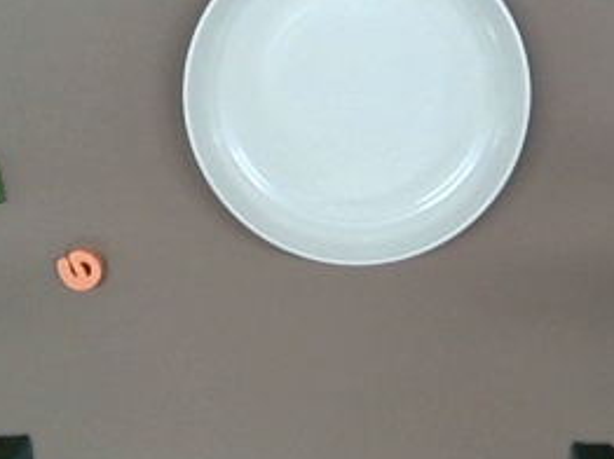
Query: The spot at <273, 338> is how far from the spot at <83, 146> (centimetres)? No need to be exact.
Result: 17 centimetres
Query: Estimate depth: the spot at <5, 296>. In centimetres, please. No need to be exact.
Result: 59 centimetres
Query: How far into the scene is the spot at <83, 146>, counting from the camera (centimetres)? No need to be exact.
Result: 56 centimetres
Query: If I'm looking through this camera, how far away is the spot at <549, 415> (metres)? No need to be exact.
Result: 0.59 metres
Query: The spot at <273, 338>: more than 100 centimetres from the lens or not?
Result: No
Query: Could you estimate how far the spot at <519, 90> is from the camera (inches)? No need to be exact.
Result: 20 inches
